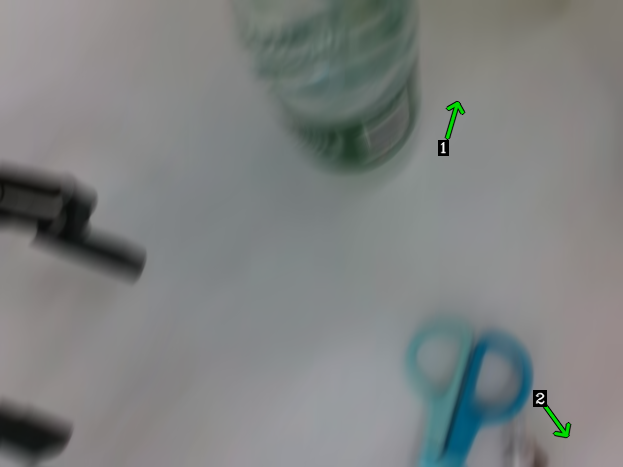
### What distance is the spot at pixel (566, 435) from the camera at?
0.250m

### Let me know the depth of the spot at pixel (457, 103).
0.288m

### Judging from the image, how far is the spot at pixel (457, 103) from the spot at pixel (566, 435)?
0.157m

